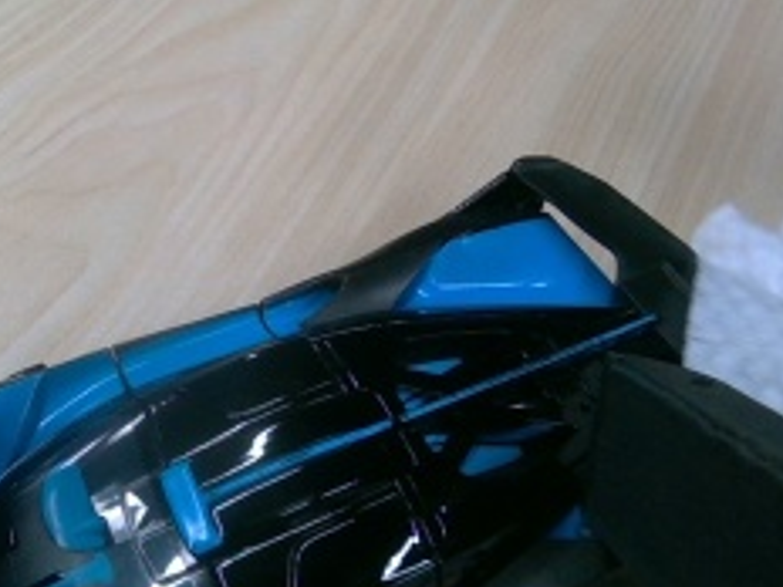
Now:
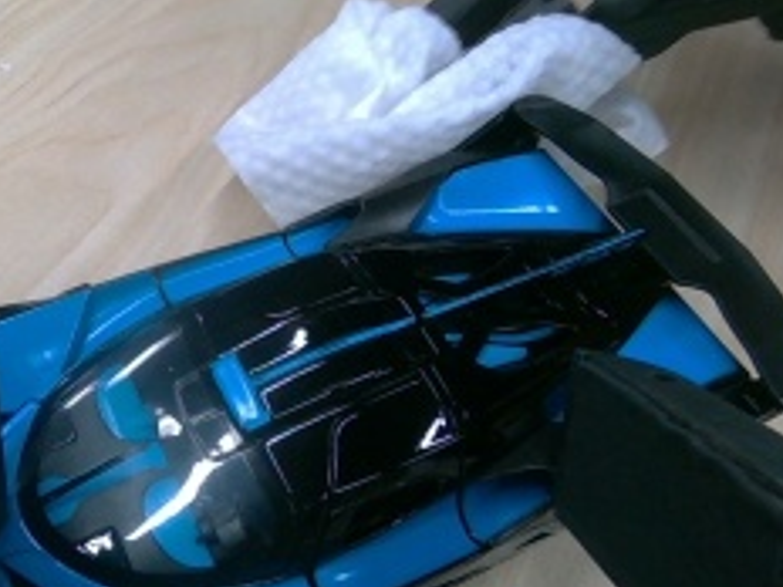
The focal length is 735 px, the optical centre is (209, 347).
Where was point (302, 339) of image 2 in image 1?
[261, 446]
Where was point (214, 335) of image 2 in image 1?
[168, 436]
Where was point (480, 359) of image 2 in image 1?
[466, 465]
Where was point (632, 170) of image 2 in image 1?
[645, 241]
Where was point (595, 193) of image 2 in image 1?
[605, 265]
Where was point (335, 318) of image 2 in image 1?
[302, 421]
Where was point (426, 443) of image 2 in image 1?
[397, 568]
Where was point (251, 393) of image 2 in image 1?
[202, 510]
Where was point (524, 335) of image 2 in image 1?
[518, 433]
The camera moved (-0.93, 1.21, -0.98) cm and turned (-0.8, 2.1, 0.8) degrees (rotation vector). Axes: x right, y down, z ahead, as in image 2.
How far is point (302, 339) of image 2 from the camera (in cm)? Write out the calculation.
Same point in image 1: (261, 446)
Lens distortion: small
Corrected for the turn = (261, 446) rotated by (0.8, -2.1, -0.8) degrees = (235, 435)
Shift in y = 435 - 339 = 96 px
Pixels from centre = 435 - 347 = 88 px
Depth = (focal length * move down - pixels from centre * move ahead) / shift = (735 * 1.21 - 88 * (-0.98)) / 96 = (889.35 - (-86.24)) / 96 = 975.59 / 96 = 10.2 cm
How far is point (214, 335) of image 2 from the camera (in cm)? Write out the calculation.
Same point in image 1: (168, 436)
Lens distortion: small
Corrected for the turn = (168, 436) rotated by (0.8, -2.1, -0.8) degrees = (142, 427)
Shift in y = 427 - 335 = 92 px
Pixels from centre = 427 - 347 = 80 px
Depth = (focal length * move down - pixels from centre * move ahead) / shift = (735 * 1.21 - 80 * (-0.98)) / 92 = (889.35 - (-78.4)) / 92 = 967.75 / 92 = 10.5 cm
